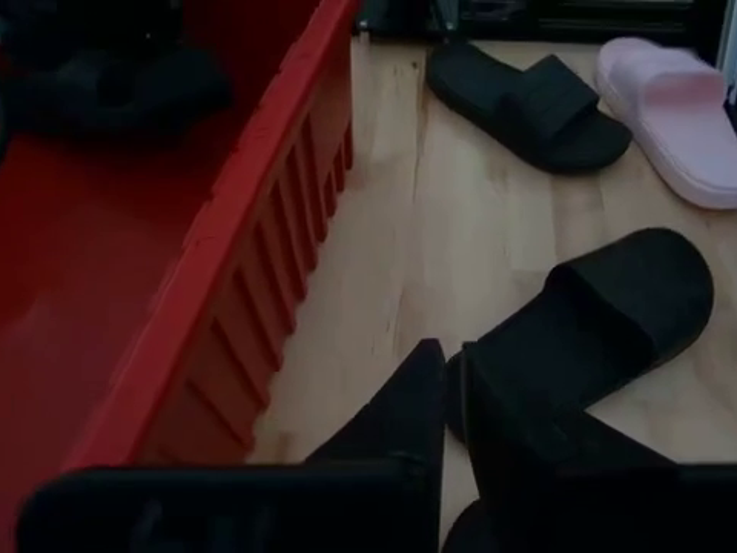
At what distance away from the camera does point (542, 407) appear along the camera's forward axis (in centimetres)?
7.1

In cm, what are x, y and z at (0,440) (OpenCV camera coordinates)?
(-24.4, 10.9, 34.8)

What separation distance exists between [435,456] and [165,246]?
16.12 inches

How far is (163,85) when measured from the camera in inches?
13.99

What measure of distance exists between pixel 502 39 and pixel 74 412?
0.61 metres

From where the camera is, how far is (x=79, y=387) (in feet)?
1.20

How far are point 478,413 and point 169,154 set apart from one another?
1.546 ft

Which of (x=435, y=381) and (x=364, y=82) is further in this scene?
(x=364, y=82)

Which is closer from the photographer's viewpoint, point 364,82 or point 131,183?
point 131,183

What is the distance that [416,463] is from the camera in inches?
2.28

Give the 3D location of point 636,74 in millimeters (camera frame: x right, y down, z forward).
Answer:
(284, -214, 504)

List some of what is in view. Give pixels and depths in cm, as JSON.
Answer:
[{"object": "black slide", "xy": [588, 329], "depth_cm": 35.4}]

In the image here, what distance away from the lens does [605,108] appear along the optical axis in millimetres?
546

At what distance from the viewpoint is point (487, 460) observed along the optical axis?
0.08 meters

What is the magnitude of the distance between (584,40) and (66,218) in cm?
61.8

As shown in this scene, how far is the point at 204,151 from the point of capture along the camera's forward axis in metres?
0.48

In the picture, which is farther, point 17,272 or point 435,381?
point 17,272

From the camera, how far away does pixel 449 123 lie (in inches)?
21.34
